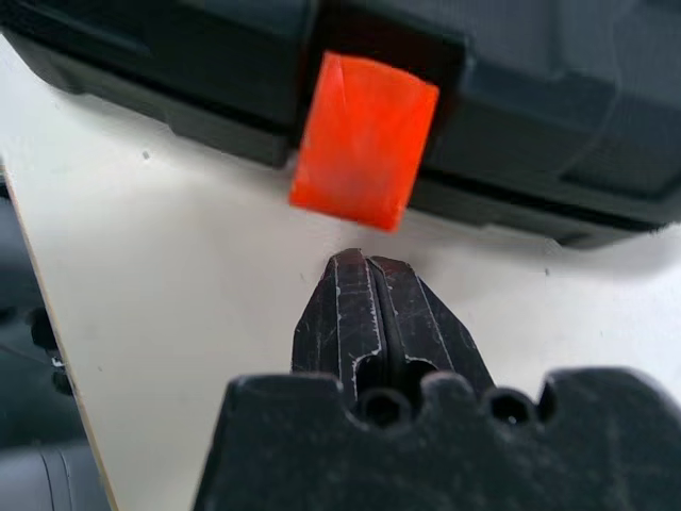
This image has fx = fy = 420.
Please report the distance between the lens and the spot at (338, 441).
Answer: 0.050 m
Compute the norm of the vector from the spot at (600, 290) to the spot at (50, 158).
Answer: 0.188 m
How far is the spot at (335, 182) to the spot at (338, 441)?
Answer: 0.055 m
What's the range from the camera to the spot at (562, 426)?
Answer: 0.052 m
